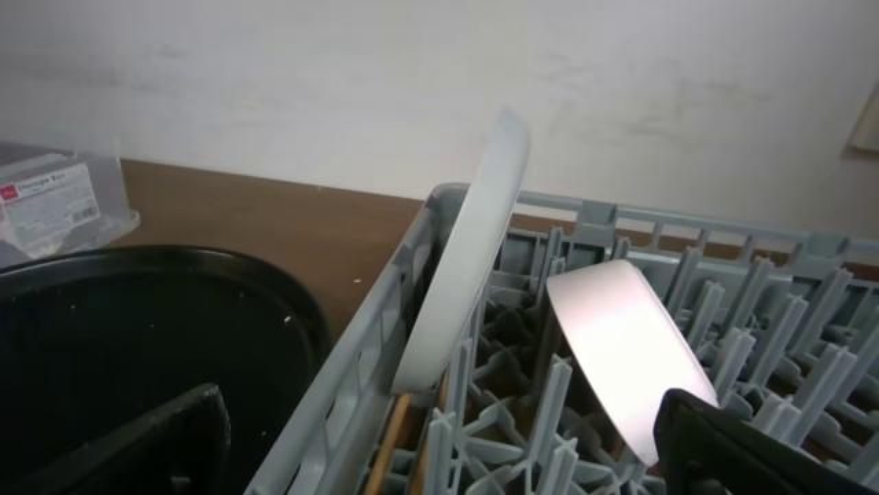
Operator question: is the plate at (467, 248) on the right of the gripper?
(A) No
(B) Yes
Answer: B
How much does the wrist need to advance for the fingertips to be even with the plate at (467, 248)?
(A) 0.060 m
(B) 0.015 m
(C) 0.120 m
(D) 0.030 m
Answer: C
